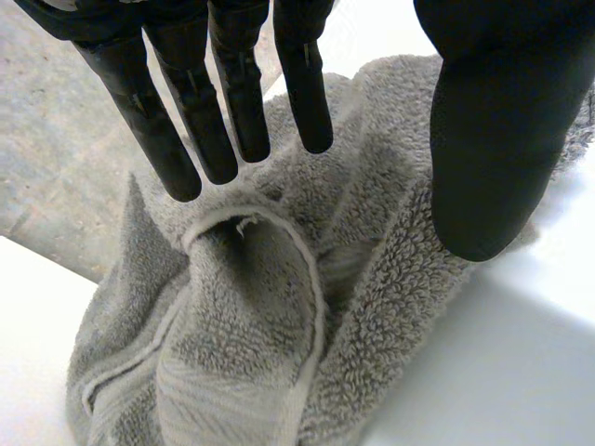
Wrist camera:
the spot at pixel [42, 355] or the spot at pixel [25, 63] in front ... The spot at pixel [42, 355]
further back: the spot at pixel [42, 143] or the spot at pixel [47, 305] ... The spot at pixel [42, 143]
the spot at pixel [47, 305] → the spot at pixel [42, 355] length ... 8.6cm
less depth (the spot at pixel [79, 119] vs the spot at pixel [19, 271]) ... The spot at pixel [19, 271]
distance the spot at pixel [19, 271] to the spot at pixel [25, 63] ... 23.3cm
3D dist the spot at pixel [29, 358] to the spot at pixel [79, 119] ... 29.4cm
